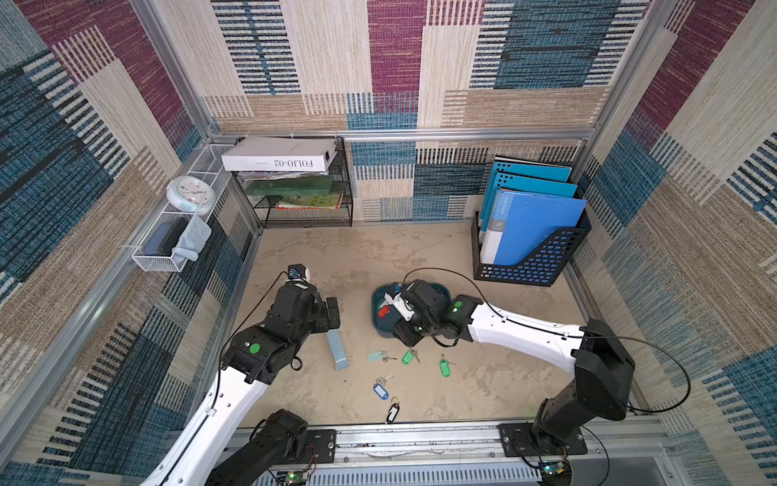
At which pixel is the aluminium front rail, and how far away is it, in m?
(622, 452), 0.735 m
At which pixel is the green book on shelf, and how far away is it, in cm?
(315, 184), 102.6 cm
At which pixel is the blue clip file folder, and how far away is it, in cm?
(521, 222), 89.1 cm
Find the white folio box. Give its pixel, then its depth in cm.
(290, 153), 83.2 cm
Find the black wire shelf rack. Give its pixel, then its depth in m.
(279, 199), 1.043 m
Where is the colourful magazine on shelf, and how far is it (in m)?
(313, 201), 1.022 m
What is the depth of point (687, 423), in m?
0.706
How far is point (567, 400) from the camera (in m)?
0.538
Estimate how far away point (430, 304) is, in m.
0.631
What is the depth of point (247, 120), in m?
0.923
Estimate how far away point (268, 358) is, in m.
0.454
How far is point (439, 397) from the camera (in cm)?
82.8
